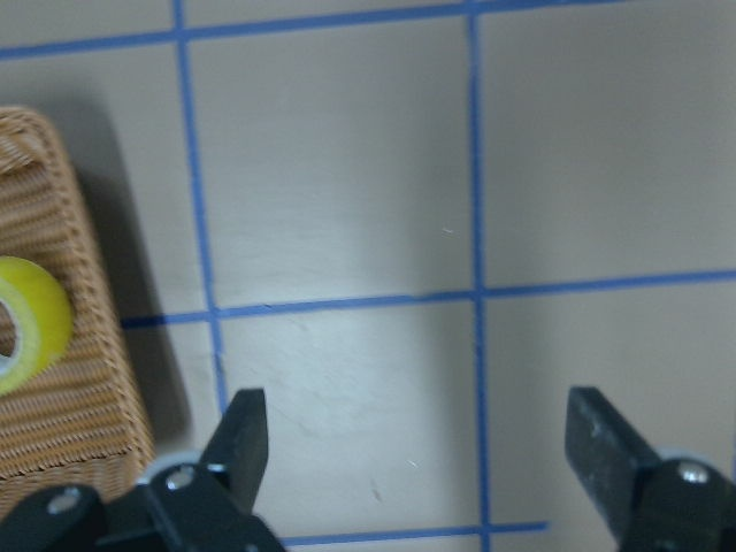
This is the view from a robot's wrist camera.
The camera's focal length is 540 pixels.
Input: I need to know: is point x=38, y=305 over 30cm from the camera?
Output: yes
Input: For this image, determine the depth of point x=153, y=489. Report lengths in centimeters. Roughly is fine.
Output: 10cm
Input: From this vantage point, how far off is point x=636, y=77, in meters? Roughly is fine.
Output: 0.44m
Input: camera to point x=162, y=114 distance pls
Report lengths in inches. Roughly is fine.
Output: 18in
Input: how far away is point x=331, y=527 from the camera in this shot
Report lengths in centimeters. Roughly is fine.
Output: 52cm
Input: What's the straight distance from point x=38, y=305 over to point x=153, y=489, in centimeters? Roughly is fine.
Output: 40cm
